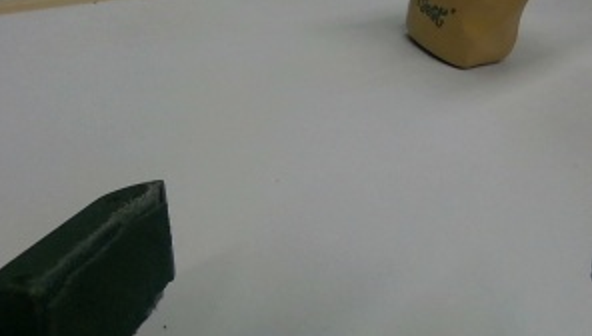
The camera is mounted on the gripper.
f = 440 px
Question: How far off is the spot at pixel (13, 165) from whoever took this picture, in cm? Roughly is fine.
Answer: About 21 cm from the camera.

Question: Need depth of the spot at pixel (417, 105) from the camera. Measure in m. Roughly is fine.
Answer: Maybe 0.27 m.

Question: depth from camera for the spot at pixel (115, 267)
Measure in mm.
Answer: Roughly 71 mm from the viewpoint.

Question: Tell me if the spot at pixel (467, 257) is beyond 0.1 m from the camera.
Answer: yes

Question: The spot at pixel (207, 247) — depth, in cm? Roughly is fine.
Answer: It's 18 cm away.

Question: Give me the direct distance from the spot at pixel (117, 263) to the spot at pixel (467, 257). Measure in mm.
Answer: 147 mm

